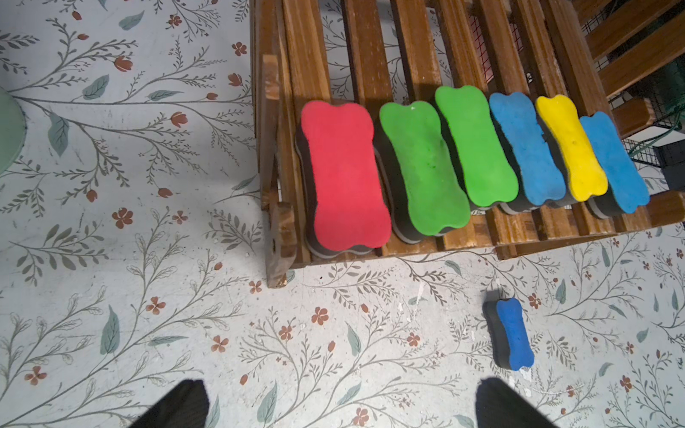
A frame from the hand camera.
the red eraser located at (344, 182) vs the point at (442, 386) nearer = The red eraser located at (344, 182)
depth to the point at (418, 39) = 20cm
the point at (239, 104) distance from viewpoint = 32cm
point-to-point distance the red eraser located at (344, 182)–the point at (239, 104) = 24cm
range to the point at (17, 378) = 20cm
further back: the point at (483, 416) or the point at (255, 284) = The point at (255, 284)
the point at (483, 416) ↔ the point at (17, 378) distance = 31cm
